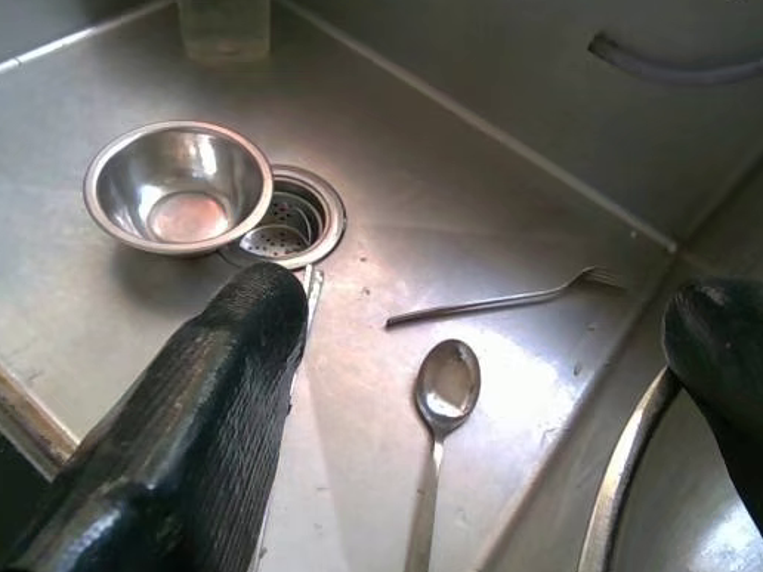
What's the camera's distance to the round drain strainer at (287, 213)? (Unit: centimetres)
46 cm

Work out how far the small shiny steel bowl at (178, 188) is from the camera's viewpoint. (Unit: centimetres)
44 cm

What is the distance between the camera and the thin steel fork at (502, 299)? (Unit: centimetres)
44 cm

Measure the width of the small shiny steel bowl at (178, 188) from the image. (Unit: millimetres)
121 mm

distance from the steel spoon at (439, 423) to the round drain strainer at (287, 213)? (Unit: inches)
8 in

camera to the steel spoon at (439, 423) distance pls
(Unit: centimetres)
37 cm

